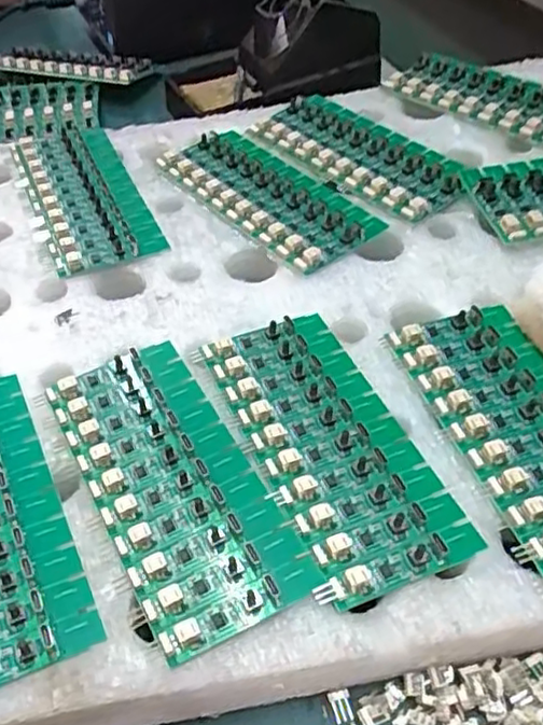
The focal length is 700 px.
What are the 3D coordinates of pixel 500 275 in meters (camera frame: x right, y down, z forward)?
(0.113, -0.043, 0.364)

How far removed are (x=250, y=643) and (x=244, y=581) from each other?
2.1cm

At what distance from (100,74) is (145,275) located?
0.891 ft

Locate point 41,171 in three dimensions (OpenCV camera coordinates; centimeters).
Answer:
(-14.2, -11.7, 42.6)

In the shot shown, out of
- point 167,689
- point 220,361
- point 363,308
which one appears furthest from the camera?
point 363,308

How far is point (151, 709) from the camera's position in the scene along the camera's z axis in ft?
0.75

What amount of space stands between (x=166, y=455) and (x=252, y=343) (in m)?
0.08

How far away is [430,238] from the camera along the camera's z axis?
1.276 ft

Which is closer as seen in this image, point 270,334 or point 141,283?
point 270,334

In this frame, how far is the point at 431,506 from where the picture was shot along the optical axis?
27.4cm

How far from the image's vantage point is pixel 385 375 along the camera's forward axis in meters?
0.32

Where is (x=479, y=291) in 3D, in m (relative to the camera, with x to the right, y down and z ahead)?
(0.102, -0.034, 0.359)

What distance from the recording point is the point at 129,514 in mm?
263

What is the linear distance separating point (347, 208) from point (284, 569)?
0.23 m

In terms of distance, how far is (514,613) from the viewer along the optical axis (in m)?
0.25

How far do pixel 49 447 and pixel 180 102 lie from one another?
1.161ft

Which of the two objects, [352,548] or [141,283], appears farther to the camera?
[141,283]

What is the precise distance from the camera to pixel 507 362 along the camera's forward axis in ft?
1.06

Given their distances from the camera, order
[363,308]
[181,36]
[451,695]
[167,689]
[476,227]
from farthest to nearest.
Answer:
[181,36], [476,227], [363,308], [451,695], [167,689]

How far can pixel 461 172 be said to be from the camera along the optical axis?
0.42 metres

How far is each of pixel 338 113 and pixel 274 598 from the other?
341mm

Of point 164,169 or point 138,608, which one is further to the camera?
point 164,169

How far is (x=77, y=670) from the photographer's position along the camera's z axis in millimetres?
226
